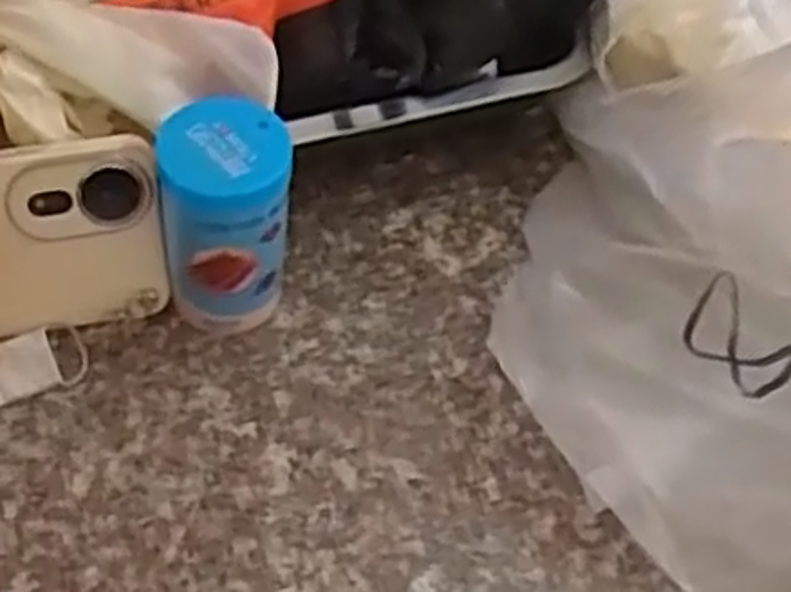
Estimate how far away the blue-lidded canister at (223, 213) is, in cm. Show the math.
Opposite edges: (223, 96), (223, 330)
Physical size: about 9.2 cm
Size in pixels = 330 - 96 = 234 px
Focal length: about 1090 px
Depth = focal length * physical size / size in pixels = 1090 * 9.2 / 234 = 42.9 cm
